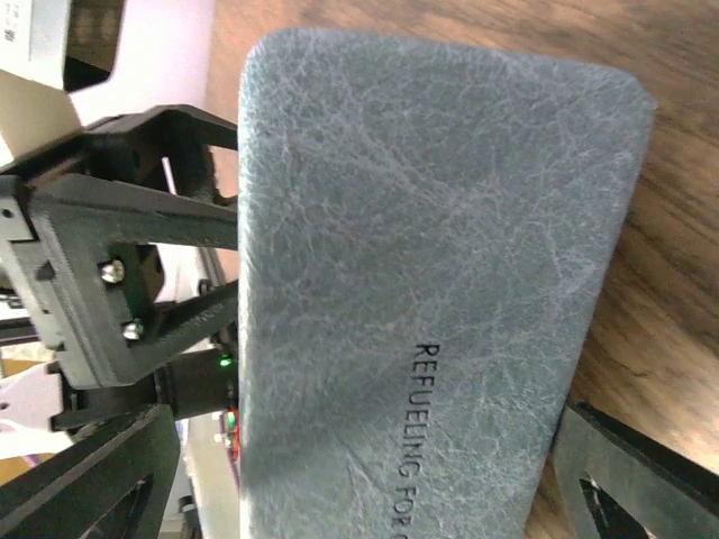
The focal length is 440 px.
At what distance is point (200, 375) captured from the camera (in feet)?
1.356

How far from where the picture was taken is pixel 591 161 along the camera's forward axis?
0.243 feet

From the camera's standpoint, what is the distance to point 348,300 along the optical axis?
7.6 cm

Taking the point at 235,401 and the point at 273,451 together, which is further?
the point at 235,401

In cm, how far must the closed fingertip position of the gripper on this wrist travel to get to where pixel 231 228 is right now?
7.4

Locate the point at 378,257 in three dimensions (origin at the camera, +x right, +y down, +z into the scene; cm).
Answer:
(0.3, -0.2, 7.4)

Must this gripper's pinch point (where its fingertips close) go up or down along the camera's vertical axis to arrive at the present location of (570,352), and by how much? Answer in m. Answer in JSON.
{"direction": "up", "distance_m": 0.018}

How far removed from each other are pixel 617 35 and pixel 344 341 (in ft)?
0.353

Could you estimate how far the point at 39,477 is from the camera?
0.204 feet

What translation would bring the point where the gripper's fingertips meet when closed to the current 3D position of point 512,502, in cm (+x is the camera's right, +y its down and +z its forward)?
(3.4, 1.8, 0.3)

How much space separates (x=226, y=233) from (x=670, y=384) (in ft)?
0.422

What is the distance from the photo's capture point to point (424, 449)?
8.9 centimetres

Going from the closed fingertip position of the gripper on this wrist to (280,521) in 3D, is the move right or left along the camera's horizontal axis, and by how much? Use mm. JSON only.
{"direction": "left", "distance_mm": 17}

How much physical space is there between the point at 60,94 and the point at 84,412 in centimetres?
27.1

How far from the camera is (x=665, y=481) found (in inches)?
2.47

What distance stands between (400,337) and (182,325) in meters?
0.091

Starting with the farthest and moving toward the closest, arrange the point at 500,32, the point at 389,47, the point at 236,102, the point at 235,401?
1. the point at 235,401
2. the point at 236,102
3. the point at 500,32
4. the point at 389,47

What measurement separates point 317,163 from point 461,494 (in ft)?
0.251

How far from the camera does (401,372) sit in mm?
82

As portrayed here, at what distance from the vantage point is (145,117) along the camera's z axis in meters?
0.194

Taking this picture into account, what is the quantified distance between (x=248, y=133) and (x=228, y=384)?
1.305 ft

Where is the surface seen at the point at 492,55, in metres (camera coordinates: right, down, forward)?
(0.021, -0.033, 0.067)

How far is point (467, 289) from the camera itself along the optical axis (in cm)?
7.9

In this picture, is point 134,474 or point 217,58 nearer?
point 134,474

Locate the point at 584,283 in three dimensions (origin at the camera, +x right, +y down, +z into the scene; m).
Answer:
(0.043, 0.003, 0.082)

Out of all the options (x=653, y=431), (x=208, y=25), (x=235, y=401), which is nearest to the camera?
(x=653, y=431)

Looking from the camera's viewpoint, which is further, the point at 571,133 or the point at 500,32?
the point at 500,32
